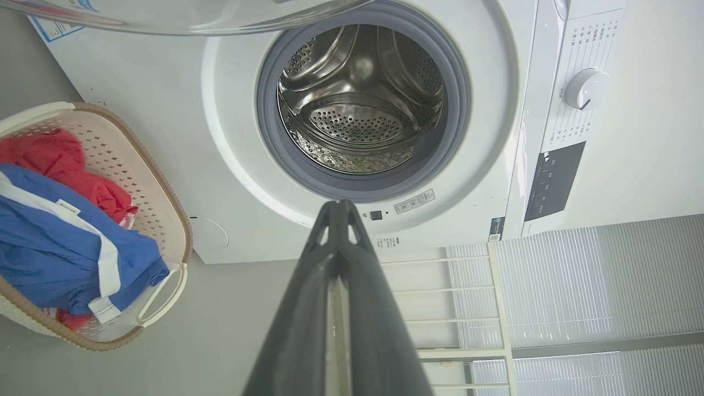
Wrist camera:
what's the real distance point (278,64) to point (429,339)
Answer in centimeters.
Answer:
About 205.2 centimeters
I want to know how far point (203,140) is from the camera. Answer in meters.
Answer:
About 0.465 meters
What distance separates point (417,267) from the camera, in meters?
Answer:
About 2.001 meters
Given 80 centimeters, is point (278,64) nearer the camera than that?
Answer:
Yes
